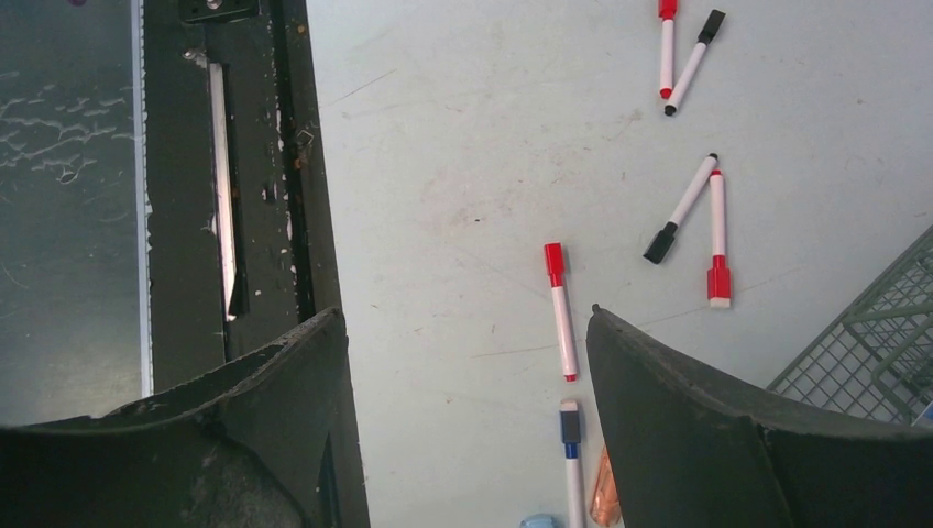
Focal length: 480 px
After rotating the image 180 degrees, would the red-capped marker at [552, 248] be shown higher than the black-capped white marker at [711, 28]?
yes
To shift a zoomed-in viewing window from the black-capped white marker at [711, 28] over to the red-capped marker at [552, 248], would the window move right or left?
left
